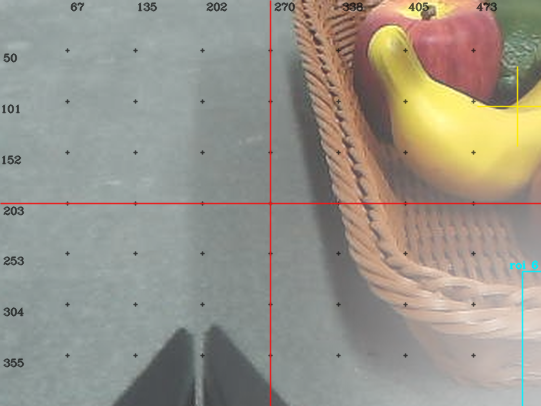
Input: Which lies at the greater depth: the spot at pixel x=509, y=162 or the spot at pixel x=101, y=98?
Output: The spot at pixel x=101, y=98
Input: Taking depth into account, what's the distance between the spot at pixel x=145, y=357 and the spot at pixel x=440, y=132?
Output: 0.143 meters
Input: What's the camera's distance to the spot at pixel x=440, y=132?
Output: 0.292 meters
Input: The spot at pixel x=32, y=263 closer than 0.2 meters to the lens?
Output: No
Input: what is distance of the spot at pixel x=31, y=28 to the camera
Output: 0.543 meters
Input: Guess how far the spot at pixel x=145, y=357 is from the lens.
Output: 0.272 meters
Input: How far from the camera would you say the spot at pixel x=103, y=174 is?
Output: 0.373 meters
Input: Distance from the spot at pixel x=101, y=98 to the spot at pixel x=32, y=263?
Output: 0.158 meters
